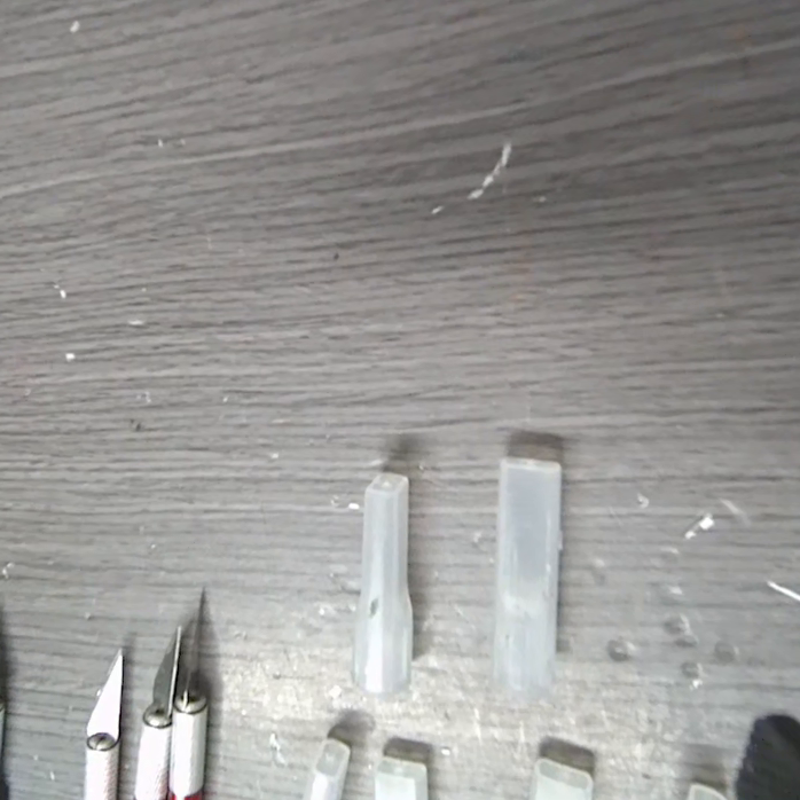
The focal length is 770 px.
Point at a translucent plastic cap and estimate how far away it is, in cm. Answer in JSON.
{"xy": [382, 608], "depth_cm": 16.0}
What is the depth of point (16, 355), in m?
0.198
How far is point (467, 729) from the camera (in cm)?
16.6
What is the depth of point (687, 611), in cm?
14.6
